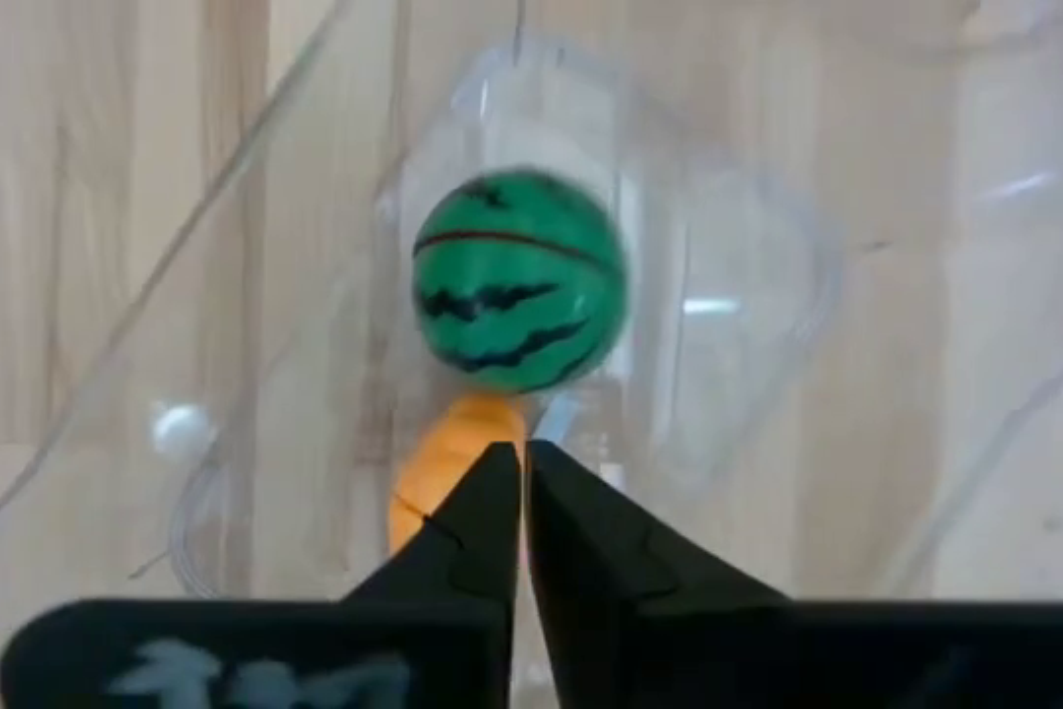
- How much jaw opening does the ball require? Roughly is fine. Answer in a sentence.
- Side to side, the width of the ball is about 5 cm.
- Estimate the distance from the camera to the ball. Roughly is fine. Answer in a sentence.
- Looking through the camera, the ball is about 15 cm away.
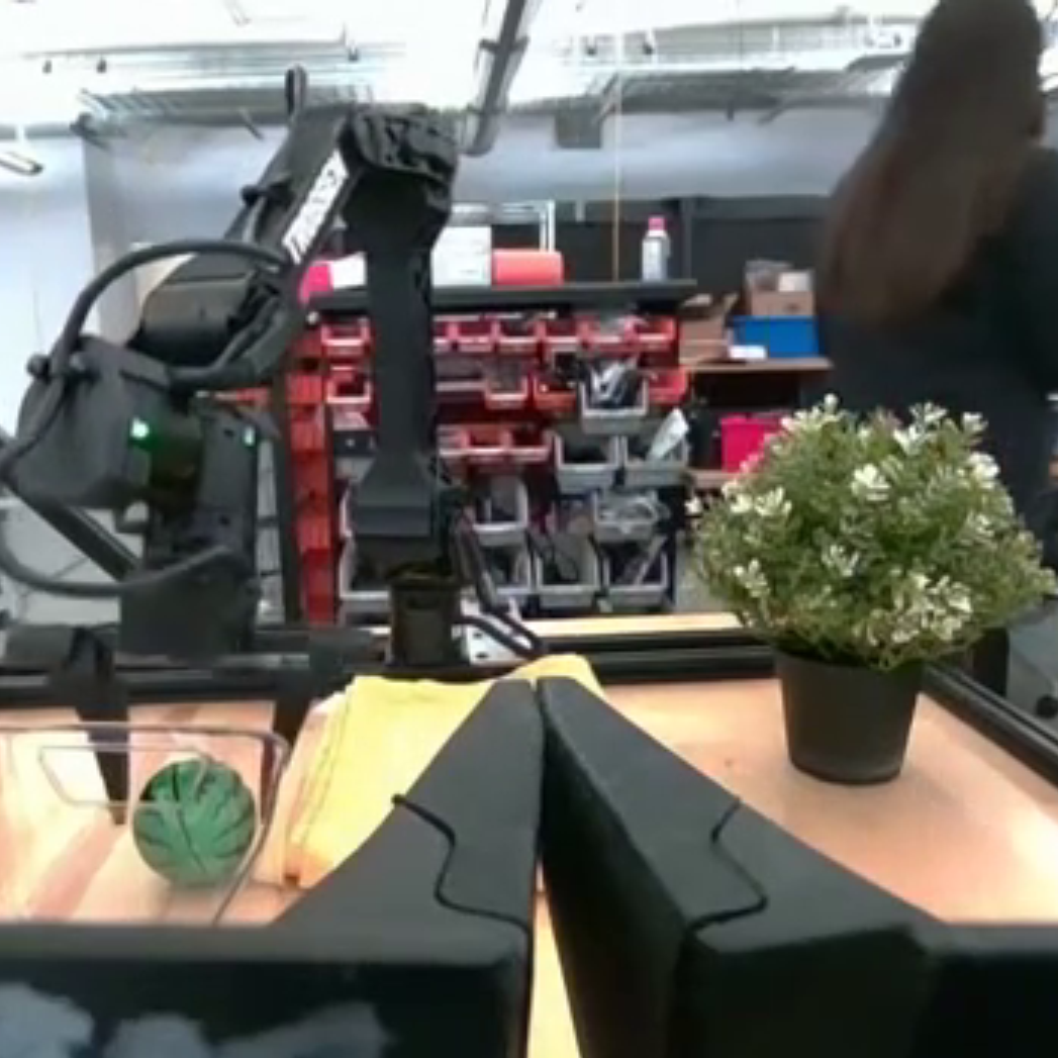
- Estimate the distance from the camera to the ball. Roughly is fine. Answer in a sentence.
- Looking through the camera, the ball is about 48 cm away.
